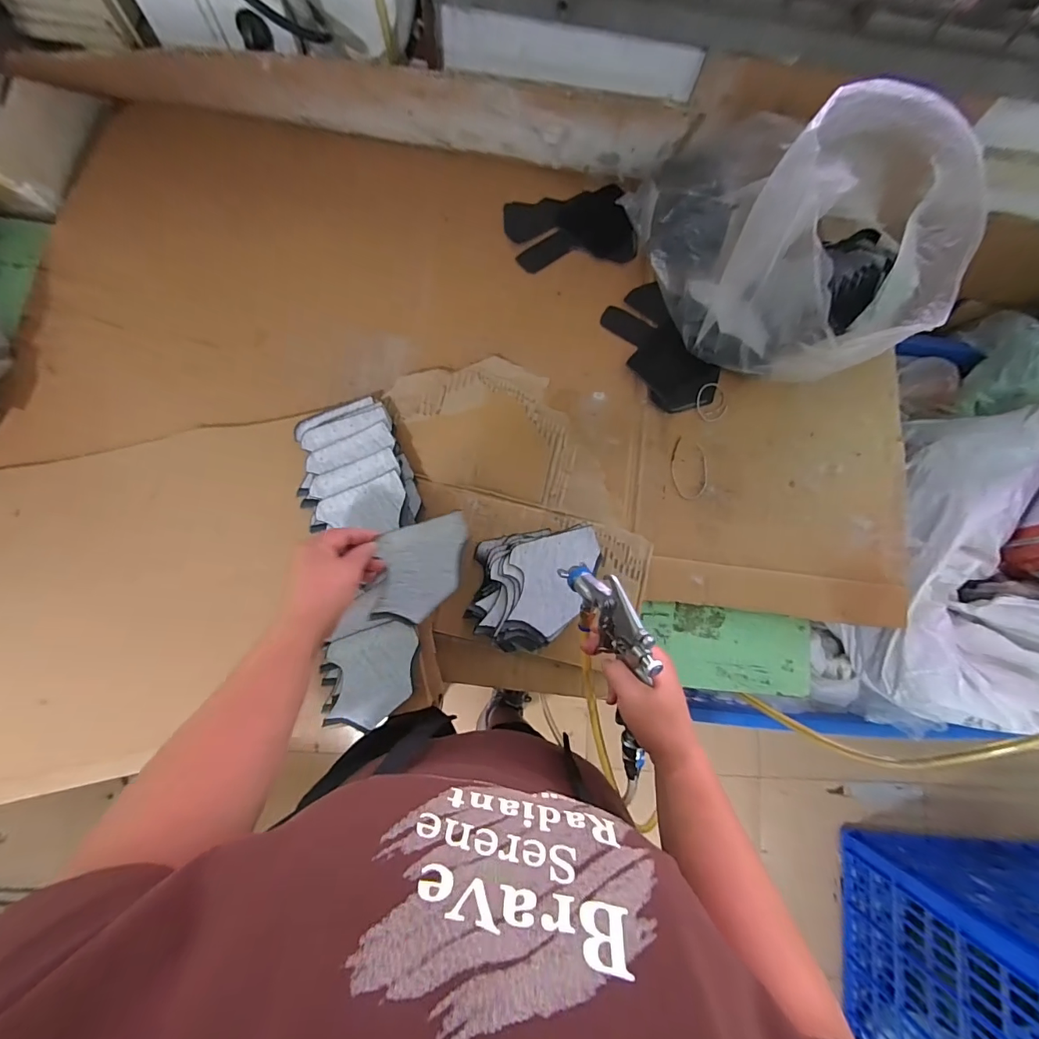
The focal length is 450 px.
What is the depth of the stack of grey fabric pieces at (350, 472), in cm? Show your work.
Edges: (371, 396), (371, 528)
Physical size ≈ 16.1 cm
Apparent size = 528 - 396 = 132 px
Distance = focal length · physical size / apparent size = 450 · 16.1 / 132 = 54.9 cm
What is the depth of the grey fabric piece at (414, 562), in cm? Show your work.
Edges: (418, 523), (418, 624)
Physical size ≈ 11.2 cm
Apparent size = 624 - 523 = 101 px
Distance = focal length · physical size / apparent size = 450 · 11.2 / 101 = 49.9 cm
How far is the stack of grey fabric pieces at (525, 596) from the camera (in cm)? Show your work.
Edges: (474, 558), (600, 558)
Physical size ≈ 15.2 cm
Apparent size = 600 - 474 = 126 px
Distance = focal length · physical size / apparent size = 450 · 15.2 / 126 = 54.3 cm
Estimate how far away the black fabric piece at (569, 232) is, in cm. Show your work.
Edges: (508, 239), (629, 217)
Physical size ≈ 18.1 cm
Apparent size = √((629 - 508)² + (239 - 217)²) = 123 px
Distance = focal length · physical size / apparent size = 450 · 18.1 / 123 = 66.2 cm
